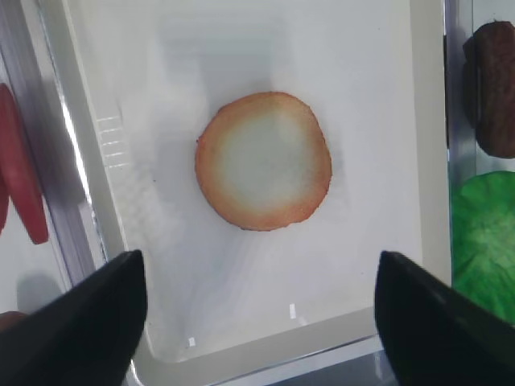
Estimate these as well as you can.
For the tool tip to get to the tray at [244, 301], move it 1 centimeter left, 13 centimeters down and 14 centimeters forward.
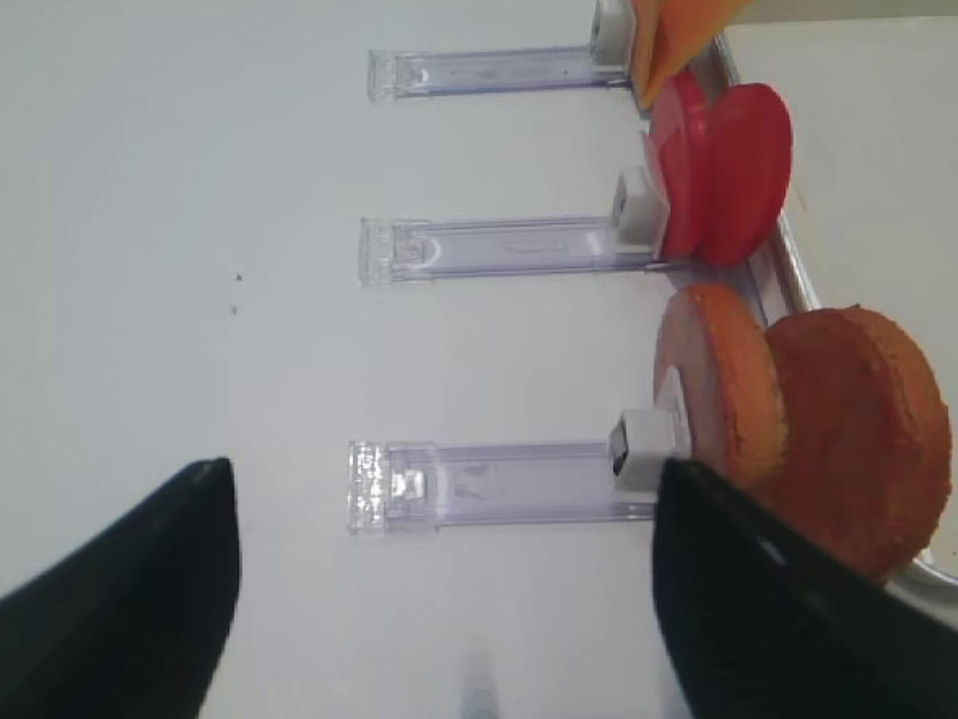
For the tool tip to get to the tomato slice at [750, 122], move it 13 centimeters right, 2 centimeters up and 23 centimeters forward.
